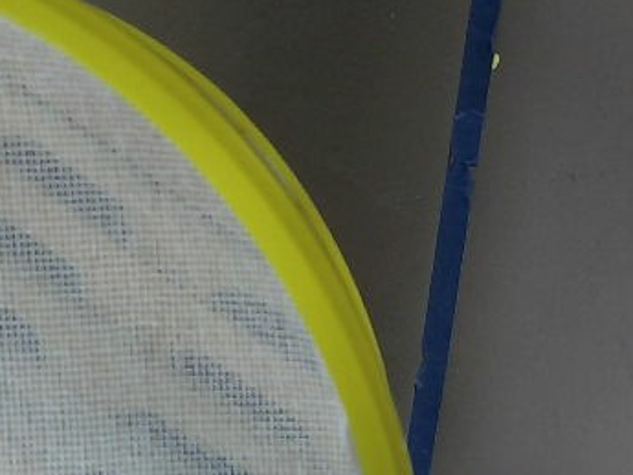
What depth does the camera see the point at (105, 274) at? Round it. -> 0.16 meters.
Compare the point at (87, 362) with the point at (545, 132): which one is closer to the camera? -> The point at (87, 362).
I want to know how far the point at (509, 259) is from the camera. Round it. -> 0.30 meters.
